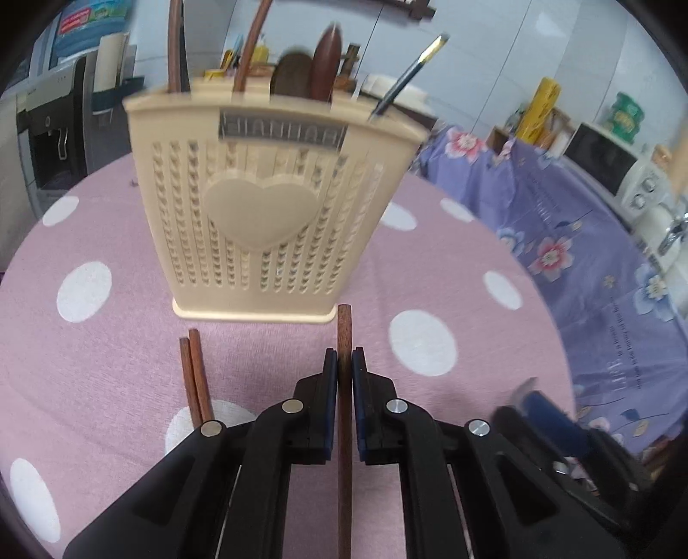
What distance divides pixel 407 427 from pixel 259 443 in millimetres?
43

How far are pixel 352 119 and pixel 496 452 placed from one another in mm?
126

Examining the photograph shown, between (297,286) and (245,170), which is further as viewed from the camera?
(297,286)

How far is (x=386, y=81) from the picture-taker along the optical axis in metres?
0.507

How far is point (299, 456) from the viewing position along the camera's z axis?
0.220ft

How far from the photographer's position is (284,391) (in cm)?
16.4

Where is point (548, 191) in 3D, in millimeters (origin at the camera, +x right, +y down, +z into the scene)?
(705, -339, 663)

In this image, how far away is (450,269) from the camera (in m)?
0.314

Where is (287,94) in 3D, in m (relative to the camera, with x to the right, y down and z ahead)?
(-0.033, -0.111, 0.119)

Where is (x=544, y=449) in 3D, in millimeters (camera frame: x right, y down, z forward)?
(89, 72, 76)

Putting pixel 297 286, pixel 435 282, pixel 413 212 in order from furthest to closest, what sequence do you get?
1. pixel 413 212
2. pixel 435 282
3. pixel 297 286

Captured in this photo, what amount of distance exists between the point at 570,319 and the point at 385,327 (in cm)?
63.9

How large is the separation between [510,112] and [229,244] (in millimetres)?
1405

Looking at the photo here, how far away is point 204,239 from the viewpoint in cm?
12.7

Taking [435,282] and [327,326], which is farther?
[435,282]

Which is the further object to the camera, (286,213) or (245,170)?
(286,213)

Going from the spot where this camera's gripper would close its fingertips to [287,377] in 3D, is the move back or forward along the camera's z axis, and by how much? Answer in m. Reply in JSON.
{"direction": "forward", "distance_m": 0.041}

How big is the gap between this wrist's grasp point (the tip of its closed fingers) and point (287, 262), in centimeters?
6.5

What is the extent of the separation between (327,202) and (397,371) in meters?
0.140

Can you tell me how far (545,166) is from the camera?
67.1 centimetres

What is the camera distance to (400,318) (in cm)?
23.7

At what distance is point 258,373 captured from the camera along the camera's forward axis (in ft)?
0.547

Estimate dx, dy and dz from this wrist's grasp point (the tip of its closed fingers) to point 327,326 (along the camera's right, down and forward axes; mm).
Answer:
(-13, -5, 79)

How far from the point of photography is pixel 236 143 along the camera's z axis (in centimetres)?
9.0

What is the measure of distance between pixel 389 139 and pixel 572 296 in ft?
2.411

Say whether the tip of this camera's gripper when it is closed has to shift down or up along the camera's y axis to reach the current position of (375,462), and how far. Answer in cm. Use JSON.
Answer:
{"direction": "down", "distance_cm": 1.7}

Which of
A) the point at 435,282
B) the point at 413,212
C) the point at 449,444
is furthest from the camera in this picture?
the point at 413,212
